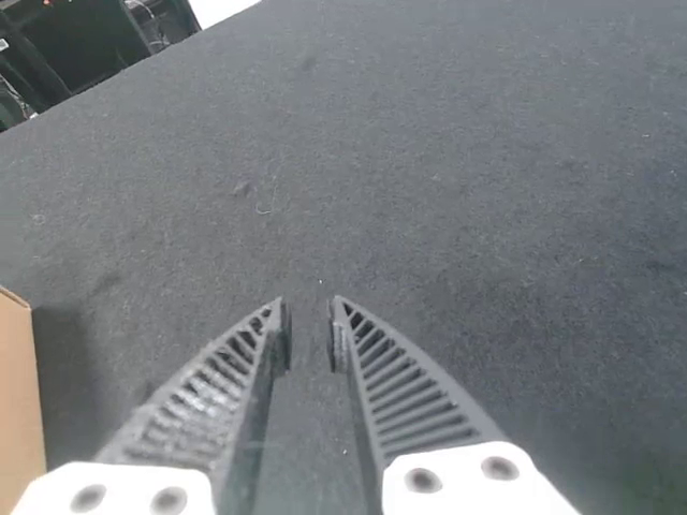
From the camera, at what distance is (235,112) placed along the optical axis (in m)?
0.320

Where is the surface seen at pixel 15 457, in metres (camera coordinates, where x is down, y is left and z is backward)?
(0.082, 0.129, -0.195)

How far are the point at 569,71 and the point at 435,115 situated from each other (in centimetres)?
7.6

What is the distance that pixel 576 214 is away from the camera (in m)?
0.220

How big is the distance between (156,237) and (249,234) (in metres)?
0.057

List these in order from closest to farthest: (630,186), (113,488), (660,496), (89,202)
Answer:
(113,488)
(660,496)
(630,186)
(89,202)

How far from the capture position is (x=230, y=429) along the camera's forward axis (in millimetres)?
89

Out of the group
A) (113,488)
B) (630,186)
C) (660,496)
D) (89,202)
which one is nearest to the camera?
(113,488)

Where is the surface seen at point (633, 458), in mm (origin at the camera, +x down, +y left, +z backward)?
(70, -101, -165)

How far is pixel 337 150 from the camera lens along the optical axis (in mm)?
279

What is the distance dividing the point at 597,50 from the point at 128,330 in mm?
293

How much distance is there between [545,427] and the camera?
177 millimetres

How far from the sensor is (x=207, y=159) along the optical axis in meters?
0.301

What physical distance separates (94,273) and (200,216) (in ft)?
0.215

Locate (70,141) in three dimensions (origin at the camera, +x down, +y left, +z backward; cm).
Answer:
(-8.0, 18.9, -34.8)

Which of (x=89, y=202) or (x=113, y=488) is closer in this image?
(x=113, y=488)

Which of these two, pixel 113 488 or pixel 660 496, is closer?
pixel 113 488

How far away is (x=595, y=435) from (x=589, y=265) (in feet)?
0.229

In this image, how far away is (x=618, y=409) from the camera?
0.571ft

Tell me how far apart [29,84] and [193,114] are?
1.093 meters

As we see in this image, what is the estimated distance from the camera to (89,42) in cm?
117.3

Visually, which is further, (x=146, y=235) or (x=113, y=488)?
(x=146, y=235)

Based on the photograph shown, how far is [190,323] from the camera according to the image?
0.239 metres
